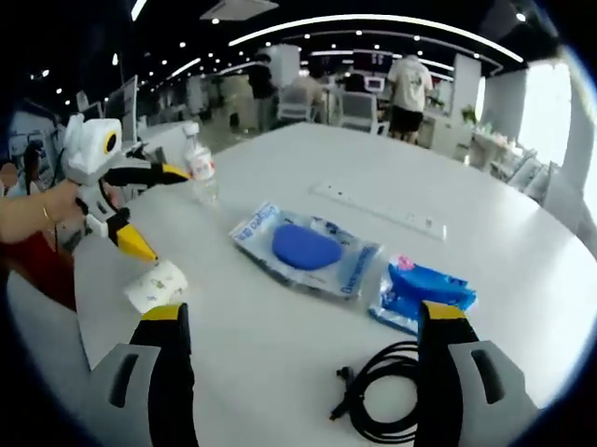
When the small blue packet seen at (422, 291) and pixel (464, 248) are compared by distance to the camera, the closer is the small blue packet seen at (422, 291).
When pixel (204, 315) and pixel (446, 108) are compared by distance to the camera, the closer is pixel (204, 315).
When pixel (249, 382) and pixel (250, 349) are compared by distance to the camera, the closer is pixel (249, 382).
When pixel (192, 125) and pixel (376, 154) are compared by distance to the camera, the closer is pixel (192, 125).
